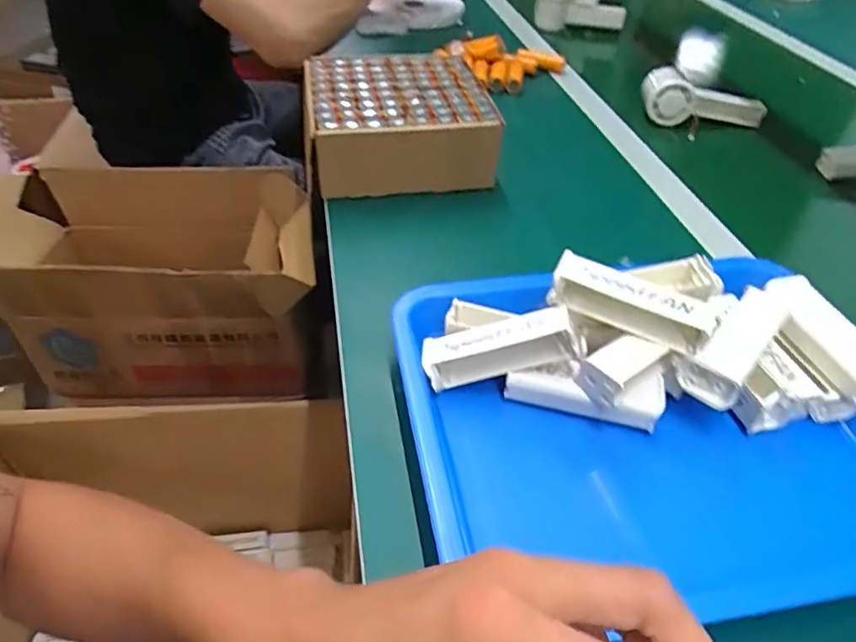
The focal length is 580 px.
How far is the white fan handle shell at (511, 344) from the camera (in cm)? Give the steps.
Opposite edges: (422, 368), (572, 330)
True size ≈ 10.4 cm
Size in the image = √((572 - 422)² + (368 - 330)²) = 155 px
Distance from the camera = focal length · true size / size in the image = 580 · 10.4 / 155 = 38.9 cm
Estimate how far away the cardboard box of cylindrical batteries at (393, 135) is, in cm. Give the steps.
Opposite edges: (306, 123), (504, 123)
True size ≈ 21.7 cm
Size in the image = 504 - 306 = 198 px
Distance from the camera = focal length · true size / size in the image = 580 · 21.7 / 198 = 63.6 cm
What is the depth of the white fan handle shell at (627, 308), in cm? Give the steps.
Opposite edges: (553, 283), (722, 289)
True size ≈ 11.0 cm
Size in the image = √((722 - 553)² + (289 - 283)²) = 169 px
Distance from the camera = focal length · true size / size in the image = 580 · 11.0 / 169 = 37.8 cm
